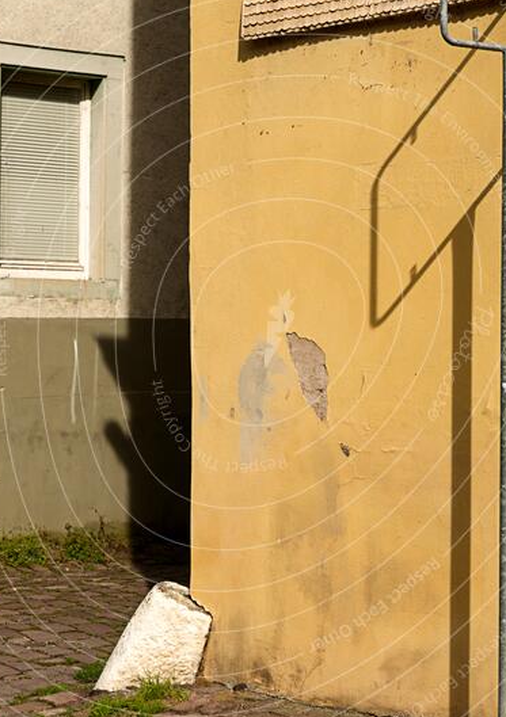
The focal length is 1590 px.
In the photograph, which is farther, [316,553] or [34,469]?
[34,469]

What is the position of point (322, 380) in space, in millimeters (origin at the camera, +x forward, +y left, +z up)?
(6996, -304, -95)

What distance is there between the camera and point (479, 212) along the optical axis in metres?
6.32

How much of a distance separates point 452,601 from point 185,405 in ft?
21.7

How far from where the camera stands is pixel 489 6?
6277 millimetres

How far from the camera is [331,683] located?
271 inches

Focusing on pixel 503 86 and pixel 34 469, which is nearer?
pixel 503 86

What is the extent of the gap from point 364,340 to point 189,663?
5.82ft

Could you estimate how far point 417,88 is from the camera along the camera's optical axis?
6589 mm

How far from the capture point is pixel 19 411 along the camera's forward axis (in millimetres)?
11534

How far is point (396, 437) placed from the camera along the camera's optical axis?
6646 millimetres

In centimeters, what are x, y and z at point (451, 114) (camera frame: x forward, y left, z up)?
(644, -80, 99)

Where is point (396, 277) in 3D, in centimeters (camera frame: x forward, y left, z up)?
(665, -60, 34)

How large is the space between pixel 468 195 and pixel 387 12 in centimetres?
91

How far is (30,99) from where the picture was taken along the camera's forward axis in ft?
38.7

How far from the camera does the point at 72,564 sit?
11242 mm

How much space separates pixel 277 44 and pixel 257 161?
54 centimetres

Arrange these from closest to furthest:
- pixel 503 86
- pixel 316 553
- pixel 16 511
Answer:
pixel 503 86 < pixel 316 553 < pixel 16 511

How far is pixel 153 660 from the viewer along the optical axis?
731 centimetres

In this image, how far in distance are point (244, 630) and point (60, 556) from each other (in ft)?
14.1

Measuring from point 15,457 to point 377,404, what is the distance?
17.4 ft

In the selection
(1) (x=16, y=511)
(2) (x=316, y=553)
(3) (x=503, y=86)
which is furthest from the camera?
(1) (x=16, y=511)

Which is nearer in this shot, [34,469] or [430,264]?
[430,264]
